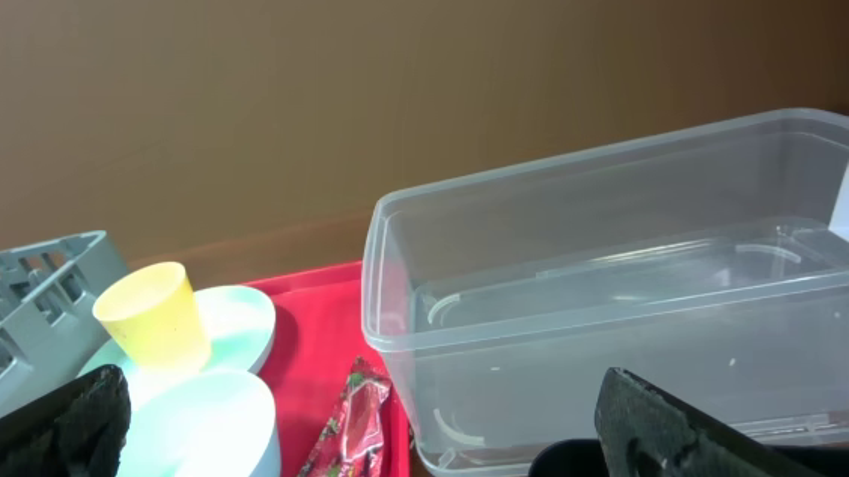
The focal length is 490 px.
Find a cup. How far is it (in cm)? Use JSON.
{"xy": [145, 310], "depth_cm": 36.2}
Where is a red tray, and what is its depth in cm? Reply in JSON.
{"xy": [318, 339], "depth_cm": 41.8}
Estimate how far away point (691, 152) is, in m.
0.35
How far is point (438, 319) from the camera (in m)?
0.40
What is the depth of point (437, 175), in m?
0.61
